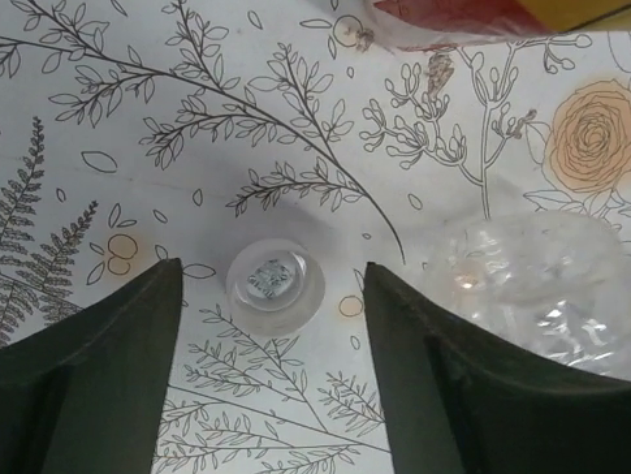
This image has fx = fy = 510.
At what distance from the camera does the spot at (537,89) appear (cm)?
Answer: 17.0 cm or so.
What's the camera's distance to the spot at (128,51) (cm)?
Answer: Somewhere near 13.5 cm.
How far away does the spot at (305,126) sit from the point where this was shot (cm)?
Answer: Around 15.5 cm.
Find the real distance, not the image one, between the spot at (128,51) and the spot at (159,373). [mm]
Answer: Around 87 mm.
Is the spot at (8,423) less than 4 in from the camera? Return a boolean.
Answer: True
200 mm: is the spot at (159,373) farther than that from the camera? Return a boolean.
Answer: False
